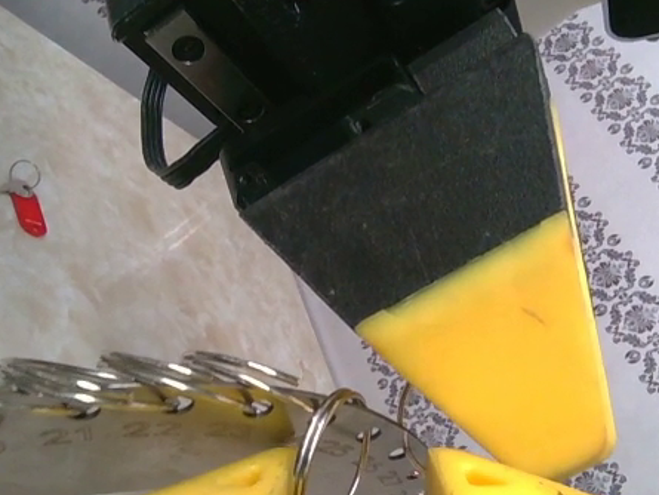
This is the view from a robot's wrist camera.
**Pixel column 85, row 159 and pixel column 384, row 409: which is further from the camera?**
pixel column 384, row 409

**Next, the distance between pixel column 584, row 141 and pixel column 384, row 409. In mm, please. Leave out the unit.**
408

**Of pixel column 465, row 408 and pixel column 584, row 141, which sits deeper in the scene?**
pixel column 584, row 141

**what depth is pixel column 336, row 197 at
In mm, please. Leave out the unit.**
98

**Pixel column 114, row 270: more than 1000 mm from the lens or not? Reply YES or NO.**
NO.

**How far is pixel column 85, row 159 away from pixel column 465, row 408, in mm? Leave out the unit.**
557

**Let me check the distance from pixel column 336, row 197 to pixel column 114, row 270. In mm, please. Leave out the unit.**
447

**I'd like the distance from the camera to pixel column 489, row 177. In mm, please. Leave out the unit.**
87

